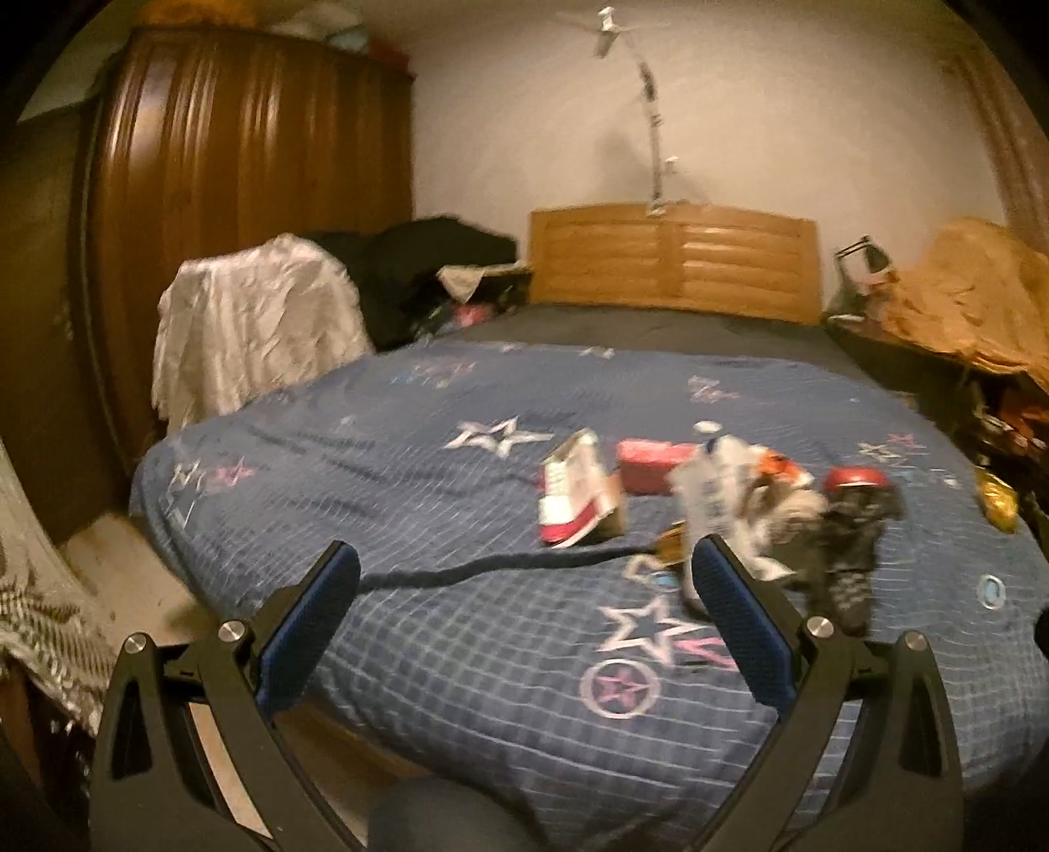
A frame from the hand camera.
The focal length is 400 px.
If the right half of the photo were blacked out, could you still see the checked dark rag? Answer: no
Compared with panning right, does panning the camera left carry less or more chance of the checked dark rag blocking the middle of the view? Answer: less
